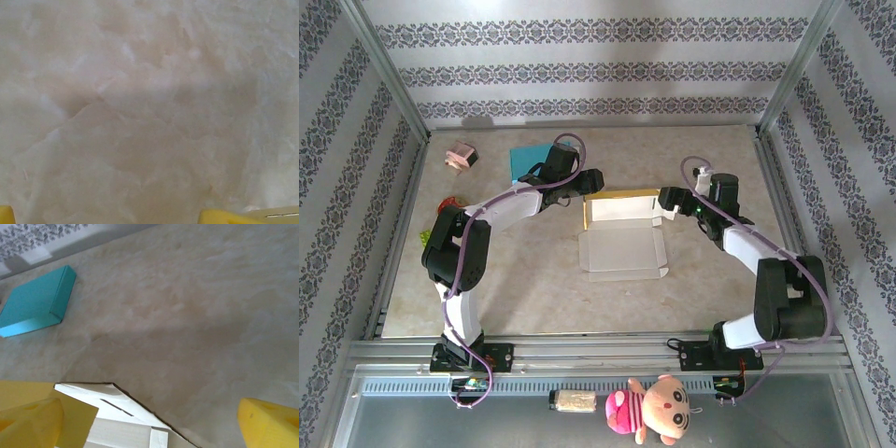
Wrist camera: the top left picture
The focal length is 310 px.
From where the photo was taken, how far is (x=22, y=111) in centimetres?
19.5

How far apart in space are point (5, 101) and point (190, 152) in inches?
6.39

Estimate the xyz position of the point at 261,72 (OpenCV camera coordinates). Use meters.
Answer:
(0.126, -0.045, 0.372)

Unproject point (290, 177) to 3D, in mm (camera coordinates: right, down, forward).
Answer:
(153, 71, 362)

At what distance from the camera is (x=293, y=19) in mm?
448

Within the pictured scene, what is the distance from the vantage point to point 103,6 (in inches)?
10.06

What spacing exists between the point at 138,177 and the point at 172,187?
0.034 metres

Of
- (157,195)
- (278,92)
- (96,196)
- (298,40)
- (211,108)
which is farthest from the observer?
(298,40)

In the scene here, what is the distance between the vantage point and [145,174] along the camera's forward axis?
0.245 m

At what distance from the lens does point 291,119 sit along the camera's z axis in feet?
1.273

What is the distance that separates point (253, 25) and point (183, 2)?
111mm

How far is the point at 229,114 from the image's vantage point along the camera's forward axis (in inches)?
12.69

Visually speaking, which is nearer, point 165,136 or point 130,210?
point 130,210

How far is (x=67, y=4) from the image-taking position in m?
0.234

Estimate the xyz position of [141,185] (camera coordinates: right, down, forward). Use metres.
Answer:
(-0.007, 0.057, 0.241)

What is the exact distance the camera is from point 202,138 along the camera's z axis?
11.52 inches

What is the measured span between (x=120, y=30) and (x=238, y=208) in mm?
196

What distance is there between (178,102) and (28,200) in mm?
154

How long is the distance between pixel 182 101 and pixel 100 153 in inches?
3.90

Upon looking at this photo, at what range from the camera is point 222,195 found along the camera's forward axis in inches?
11.50

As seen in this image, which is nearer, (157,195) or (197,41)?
(157,195)

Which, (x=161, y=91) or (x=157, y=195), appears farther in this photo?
(x=161, y=91)

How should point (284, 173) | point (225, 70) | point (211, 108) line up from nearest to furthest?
point (211, 108) < point (225, 70) < point (284, 173)
